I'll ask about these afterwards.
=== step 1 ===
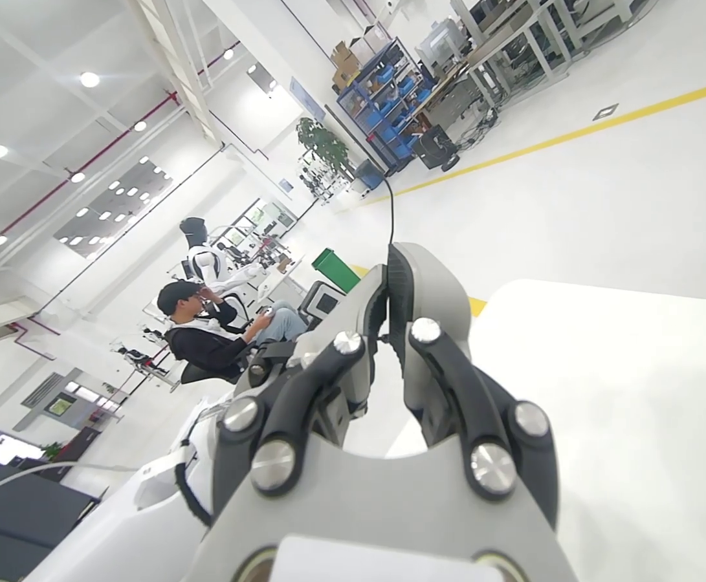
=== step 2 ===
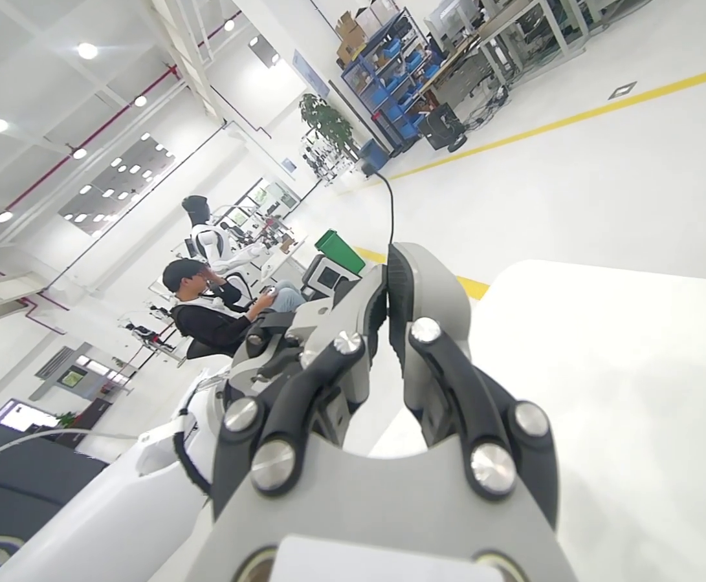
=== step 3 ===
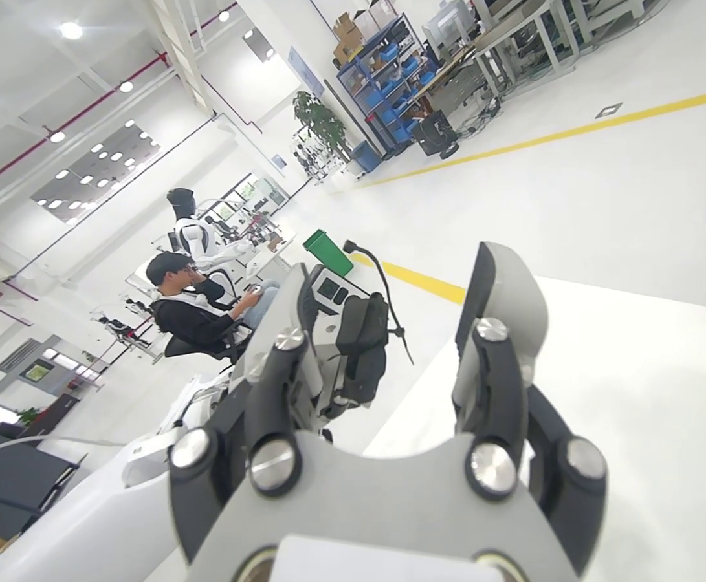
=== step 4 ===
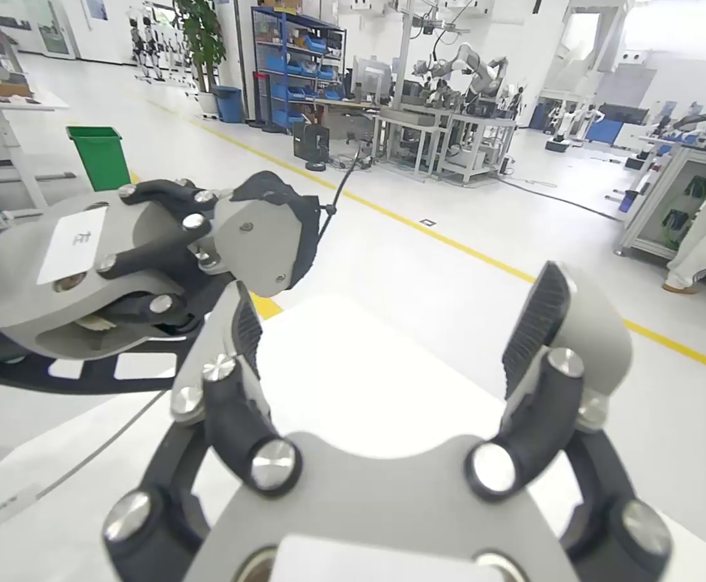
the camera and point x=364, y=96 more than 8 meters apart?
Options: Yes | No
No
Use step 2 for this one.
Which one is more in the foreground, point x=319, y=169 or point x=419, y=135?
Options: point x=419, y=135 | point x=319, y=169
point x=419, y=135
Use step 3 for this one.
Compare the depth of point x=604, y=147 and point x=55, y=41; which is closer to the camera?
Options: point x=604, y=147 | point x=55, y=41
point x=604, y=147
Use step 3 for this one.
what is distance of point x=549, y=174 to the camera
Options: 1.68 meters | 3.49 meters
1.68 meters
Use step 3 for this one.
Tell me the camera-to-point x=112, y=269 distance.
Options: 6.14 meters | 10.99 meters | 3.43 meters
6.14 meters
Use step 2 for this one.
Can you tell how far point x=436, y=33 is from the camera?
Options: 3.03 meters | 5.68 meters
3.03 meters
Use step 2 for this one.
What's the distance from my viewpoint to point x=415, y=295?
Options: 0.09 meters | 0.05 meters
0.09 meters
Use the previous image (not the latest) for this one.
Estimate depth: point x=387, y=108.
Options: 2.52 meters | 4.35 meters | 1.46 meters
4.35 meters
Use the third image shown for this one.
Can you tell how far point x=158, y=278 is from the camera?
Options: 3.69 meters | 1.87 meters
1.87 meters
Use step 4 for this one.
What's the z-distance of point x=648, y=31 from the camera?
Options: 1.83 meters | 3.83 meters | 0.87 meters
3.83 meters
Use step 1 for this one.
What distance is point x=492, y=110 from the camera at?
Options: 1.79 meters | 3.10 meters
3.10 meters
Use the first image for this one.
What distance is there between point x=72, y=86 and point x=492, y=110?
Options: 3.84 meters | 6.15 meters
6.15 meters
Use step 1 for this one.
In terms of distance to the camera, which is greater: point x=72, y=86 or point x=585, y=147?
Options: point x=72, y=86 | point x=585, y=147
point x=72, y=86
